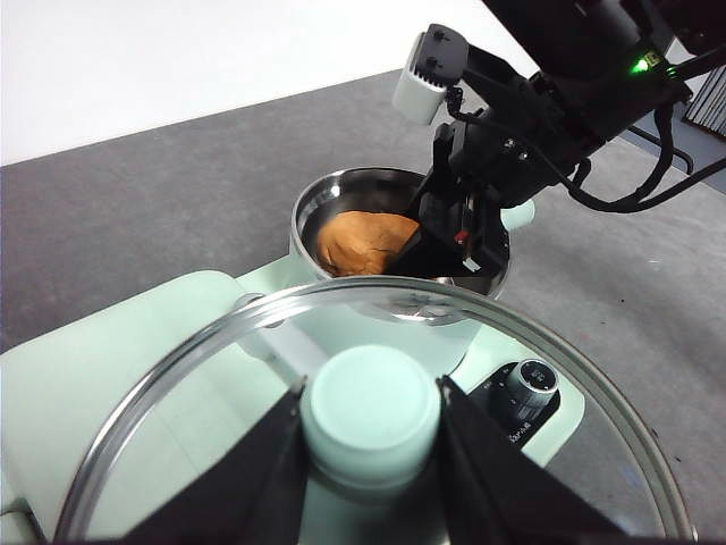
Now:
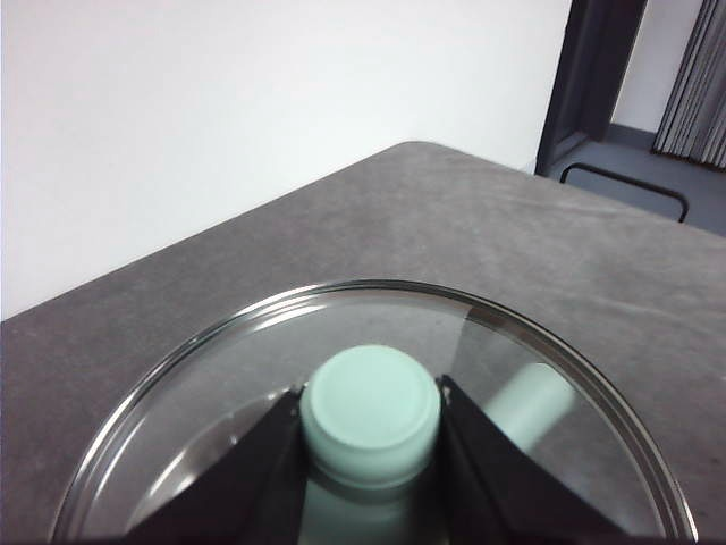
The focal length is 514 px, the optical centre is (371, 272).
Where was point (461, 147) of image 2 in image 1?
hidden
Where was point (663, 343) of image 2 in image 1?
[615, 233]
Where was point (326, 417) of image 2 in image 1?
moved
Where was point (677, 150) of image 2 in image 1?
[707, 123]
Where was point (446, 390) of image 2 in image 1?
on the gripper
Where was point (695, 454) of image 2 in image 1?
[612, 295]
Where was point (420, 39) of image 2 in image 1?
out of view
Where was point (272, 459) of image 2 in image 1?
on the gripper
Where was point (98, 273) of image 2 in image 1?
[210, 111]
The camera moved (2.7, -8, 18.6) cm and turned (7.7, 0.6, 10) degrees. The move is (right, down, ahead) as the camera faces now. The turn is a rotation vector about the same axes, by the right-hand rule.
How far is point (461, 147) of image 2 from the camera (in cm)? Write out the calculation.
In image 1: hidden, so can't triangulate
Depth by eye ≈ 102.0 cm
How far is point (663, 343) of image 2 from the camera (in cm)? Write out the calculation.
In image 1: (615, 233)
Lens distortion: small
With the camera's turn undone = (615, 233) rotated by (-7.7, -0.6, -10) degrees = (603, 261)
Shift in y = 261 - 343 = -82 px
Pixels from centre = 261 - 272 = -11 px
Depth = (focal length · move down - pixels from centre · move ahead) / shift = (514 · (-8) - (-11) · 18.6) / (-82) = (-4112 - (-204.6)) / (-82) = -3907.4 / (-82) = 47.7 cm
